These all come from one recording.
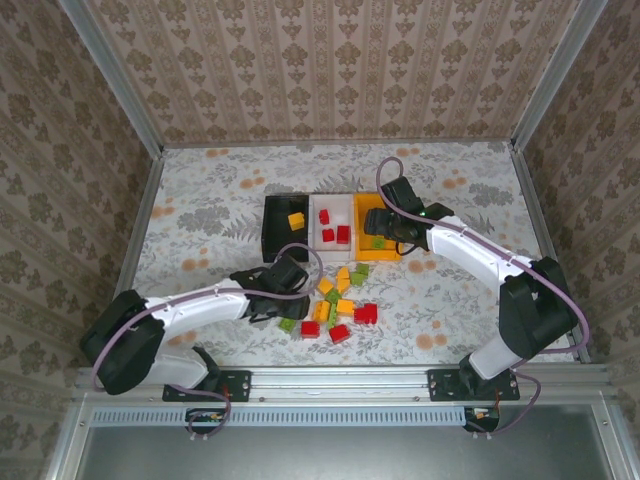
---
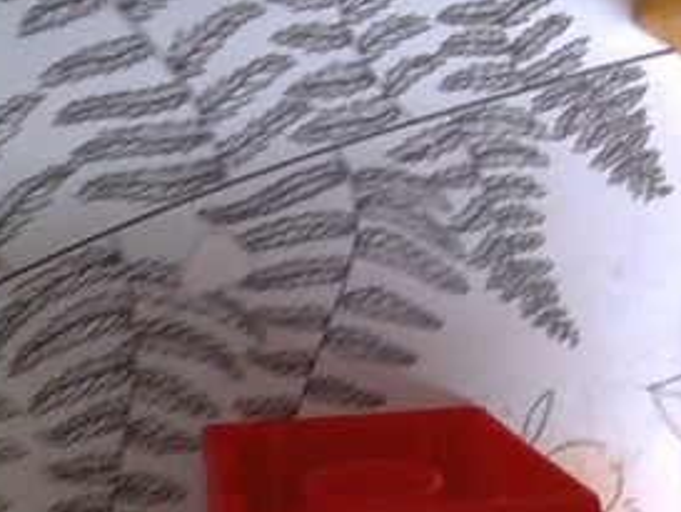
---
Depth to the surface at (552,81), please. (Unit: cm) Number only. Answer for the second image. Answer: 10.8
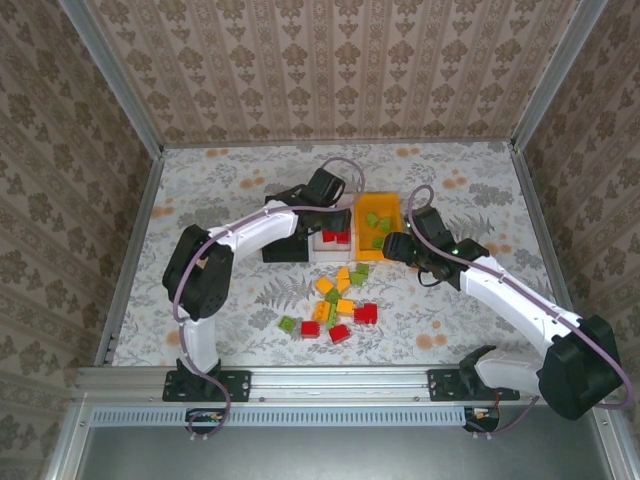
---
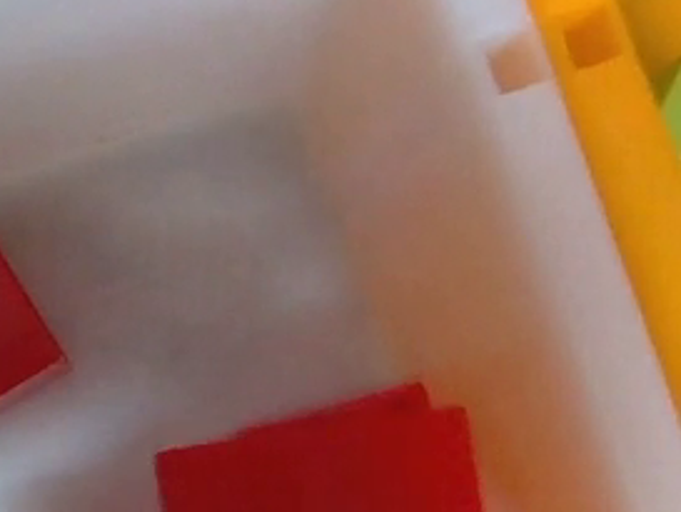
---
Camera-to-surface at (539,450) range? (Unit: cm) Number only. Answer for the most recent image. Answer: 12.7
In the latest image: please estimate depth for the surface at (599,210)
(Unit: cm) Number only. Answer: 11.5
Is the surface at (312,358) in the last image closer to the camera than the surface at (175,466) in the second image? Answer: No
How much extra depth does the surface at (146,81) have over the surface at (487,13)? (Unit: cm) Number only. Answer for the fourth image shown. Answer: 3.2
